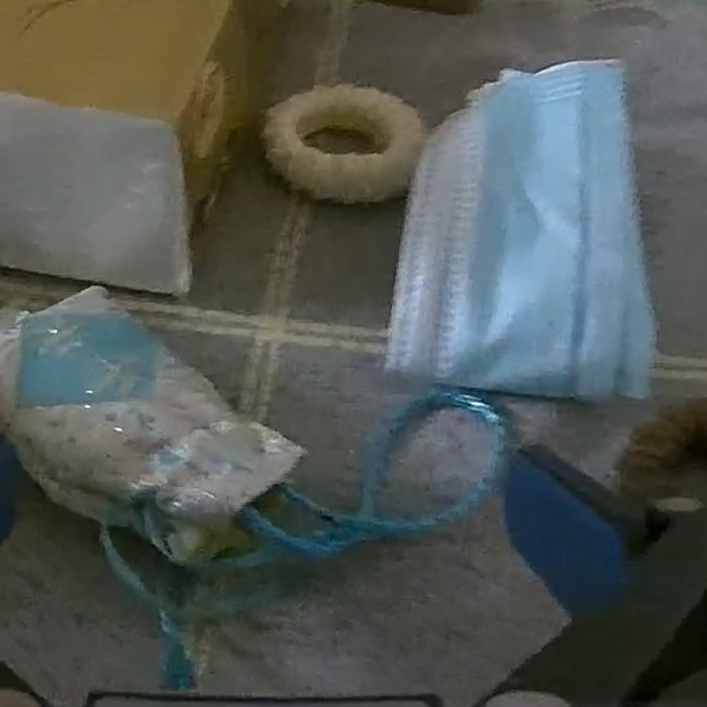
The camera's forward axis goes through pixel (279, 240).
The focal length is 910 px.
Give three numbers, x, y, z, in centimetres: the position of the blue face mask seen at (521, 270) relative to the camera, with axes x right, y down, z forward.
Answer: 5.7, 0.7, 19.8
